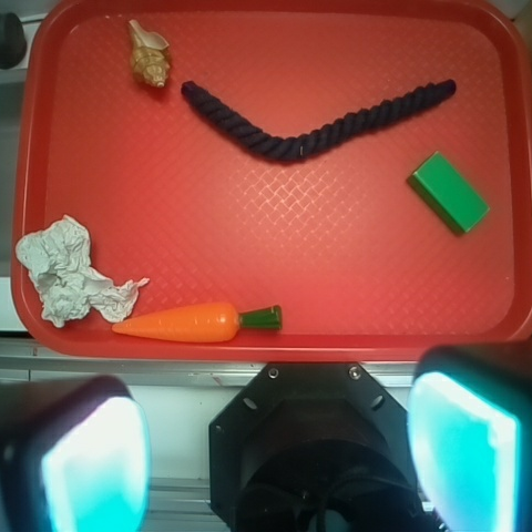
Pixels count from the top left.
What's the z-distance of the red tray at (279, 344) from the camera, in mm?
approximately 271 mm
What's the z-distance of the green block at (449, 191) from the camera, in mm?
approximately 273 mm
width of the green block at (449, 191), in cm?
approximately 3.2 cm
